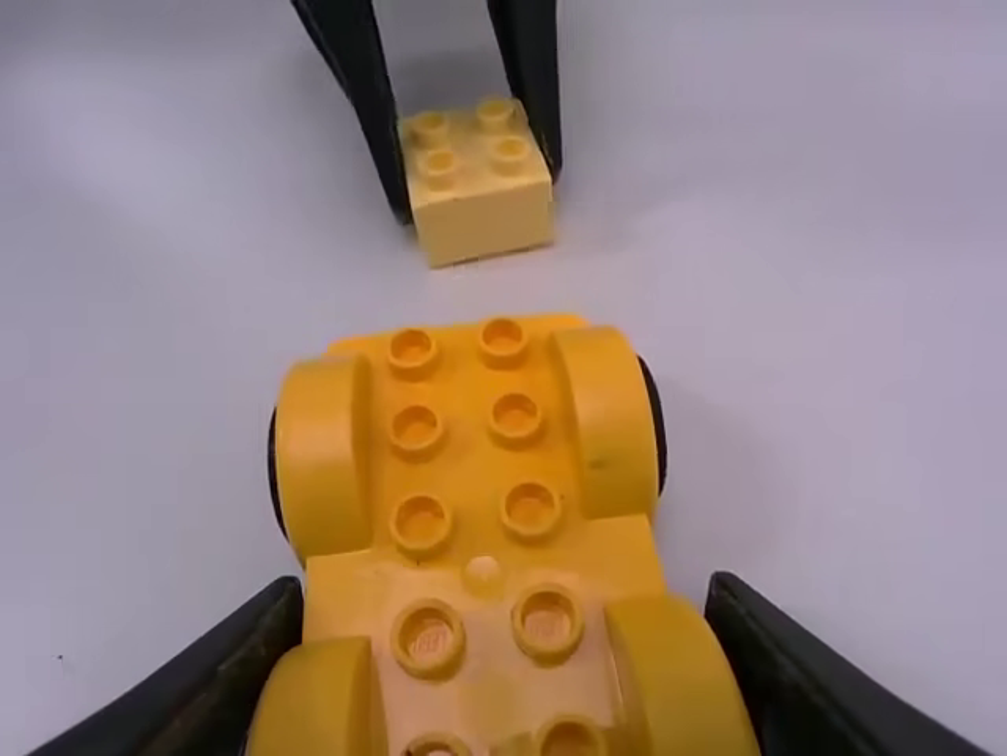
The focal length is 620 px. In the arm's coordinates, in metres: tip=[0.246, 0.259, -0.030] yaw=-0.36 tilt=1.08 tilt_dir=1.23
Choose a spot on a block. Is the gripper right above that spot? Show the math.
Block: pixel (477, 174)
Where the gripper would land: (510, 611)
Error right in the picture ~ -0.006 m
Error up in the picture ~ 0.094 m
Picture right, in the arm's axes = (cos(yaw), sin(yaw)) = (cos(-0.36), sin(-0.36)) = (0.936, -0.352)
Picture up, in the arm's axes = (-sin(yaw), cos(yaw)) = (0.352, 0.936)
Move = error right * picture right + error up * picture up = -0.006 * (0.936, -0.352) + 0.094 * (0.352, 0.936) = (0.027, 0.090) m
New position = tip + move = (0.246, 0.259) + (0.027, 0.090) = (0.273, 0.349) m
Distance to move = sqrt(0.027**2 + 0.090**2) = 0.094 m
Lined up (within 0.02 m)? 0.094 >= 0.02, so no
